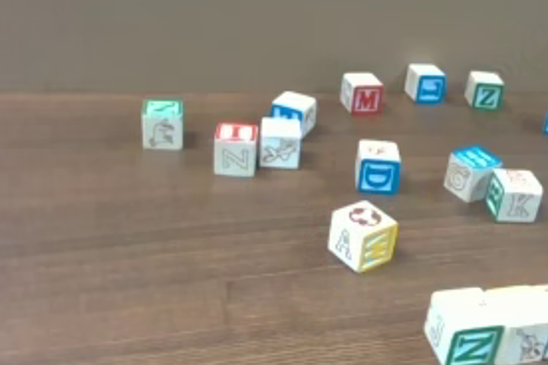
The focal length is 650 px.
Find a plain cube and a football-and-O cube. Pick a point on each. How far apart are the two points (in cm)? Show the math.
Plain cube: at (280, 129), depth ≈ 49.0 cm
Football-and-O cube: at (237, 135), depth ≈ 47.8 cm
Difference across the image ≈ 3.1 cm
Depth difference = 49.0 - 47.8 = 1.2 cm
Straight-line distance = √(difference across the image² + depth difference²) = √(3.1² + 1.2²) = 3.3 cm
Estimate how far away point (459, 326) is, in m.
0.329
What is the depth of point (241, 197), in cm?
46.0
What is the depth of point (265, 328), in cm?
34.9
